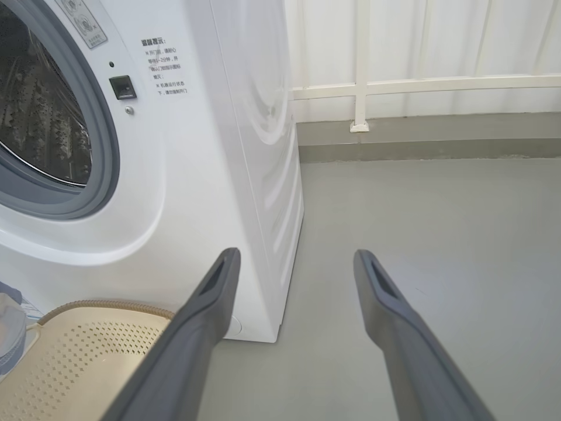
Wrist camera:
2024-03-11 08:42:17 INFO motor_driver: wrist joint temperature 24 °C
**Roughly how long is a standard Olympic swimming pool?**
An Olympic swimming pool is 50 metres long.

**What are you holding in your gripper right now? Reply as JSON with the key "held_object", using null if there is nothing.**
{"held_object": null}

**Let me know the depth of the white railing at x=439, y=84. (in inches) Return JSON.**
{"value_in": 35}

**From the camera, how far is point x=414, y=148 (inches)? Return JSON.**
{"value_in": 37}

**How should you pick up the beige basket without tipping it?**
Grip the rim and keep it level

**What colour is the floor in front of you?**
Plain grey

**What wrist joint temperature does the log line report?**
The log reports a wrist joint temperature of 24 °C.

